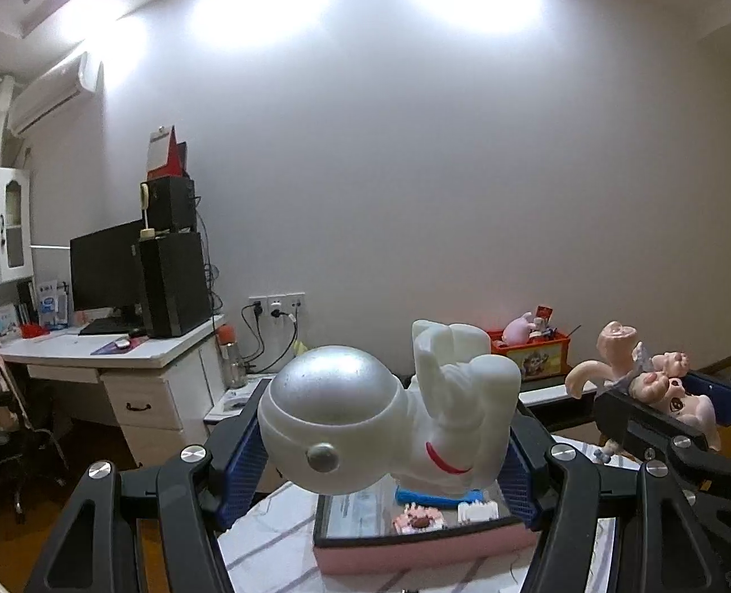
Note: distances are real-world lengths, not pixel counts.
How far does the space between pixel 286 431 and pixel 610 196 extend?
69.78 inches

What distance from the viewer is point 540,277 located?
4.493 feet

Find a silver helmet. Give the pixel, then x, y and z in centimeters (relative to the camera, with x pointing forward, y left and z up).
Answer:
(383, 418), at (7.6, -0.4, -2.8)

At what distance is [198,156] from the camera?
4.245 feet

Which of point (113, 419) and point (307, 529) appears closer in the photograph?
point (307, 529)

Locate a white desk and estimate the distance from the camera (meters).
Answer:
[119,368], 0.897 meters

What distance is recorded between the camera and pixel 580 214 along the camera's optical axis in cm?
131.7

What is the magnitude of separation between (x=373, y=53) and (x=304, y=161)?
0.57m

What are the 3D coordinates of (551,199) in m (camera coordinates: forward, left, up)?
(1.310, -0.804, 0.421)

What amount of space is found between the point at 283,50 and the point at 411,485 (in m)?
1.64

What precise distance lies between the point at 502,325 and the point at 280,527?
1291mm

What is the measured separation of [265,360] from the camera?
1.43m

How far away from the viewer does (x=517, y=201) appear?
131.6cm

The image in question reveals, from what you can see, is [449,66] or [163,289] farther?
[449,66]

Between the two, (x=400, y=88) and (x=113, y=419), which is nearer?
(x=400, y=88)

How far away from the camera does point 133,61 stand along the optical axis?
119.9cm

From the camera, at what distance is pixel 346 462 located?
72 millimetres

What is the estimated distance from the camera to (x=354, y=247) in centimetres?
135.8

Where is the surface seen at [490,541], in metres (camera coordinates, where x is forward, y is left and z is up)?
(0.248, -0.114, -0.229)
